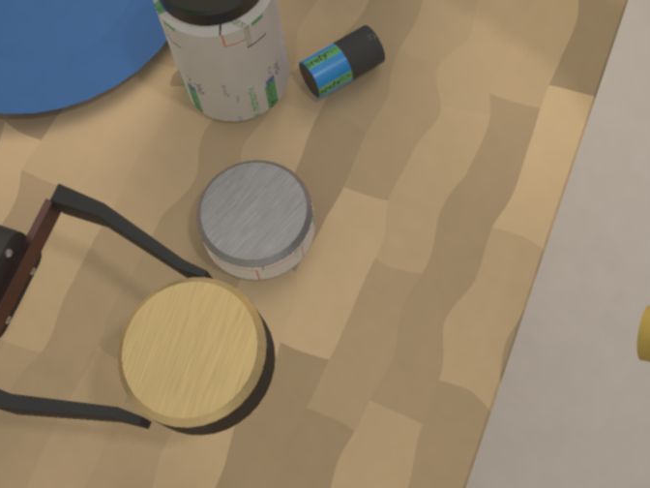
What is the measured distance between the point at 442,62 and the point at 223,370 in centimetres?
35.0

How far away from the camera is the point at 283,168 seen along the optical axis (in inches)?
24.19

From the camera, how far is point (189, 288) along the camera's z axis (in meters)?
0.471

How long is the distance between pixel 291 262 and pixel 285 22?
223 millimetres

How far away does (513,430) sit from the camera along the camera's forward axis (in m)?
1.364

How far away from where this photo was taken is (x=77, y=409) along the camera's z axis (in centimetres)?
46.3

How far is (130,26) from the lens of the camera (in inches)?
27.62

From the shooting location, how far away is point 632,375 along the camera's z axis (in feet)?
4.558

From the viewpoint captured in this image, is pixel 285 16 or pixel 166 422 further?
pixel 285 16

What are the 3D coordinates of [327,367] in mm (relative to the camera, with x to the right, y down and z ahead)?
(2, 87, 592)

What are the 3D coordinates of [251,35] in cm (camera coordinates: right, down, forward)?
(-5.0, -14.4, 57.7)

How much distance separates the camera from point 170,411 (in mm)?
445

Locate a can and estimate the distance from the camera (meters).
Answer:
(196,356), 0.455 meters

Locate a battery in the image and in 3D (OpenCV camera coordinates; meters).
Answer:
(341, 61), at (0.013, -0.141, 0.651)

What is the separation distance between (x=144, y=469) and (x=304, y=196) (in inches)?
8.68

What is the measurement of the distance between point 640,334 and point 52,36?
20.73 inches

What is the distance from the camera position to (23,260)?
0.505 m

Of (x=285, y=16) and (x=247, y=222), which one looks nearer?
(x=247, y=222)
